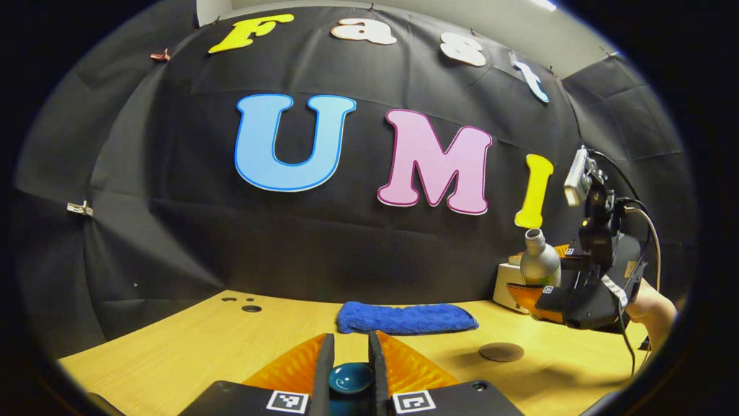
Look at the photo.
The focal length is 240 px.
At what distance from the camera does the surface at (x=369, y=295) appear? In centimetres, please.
61.0
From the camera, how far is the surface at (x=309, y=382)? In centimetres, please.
6.6
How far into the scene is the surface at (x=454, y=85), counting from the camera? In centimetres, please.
65.8
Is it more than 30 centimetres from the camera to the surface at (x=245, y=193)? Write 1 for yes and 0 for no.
1
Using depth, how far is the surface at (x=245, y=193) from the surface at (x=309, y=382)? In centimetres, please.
56.7
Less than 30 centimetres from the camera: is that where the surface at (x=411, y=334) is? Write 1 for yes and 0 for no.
0
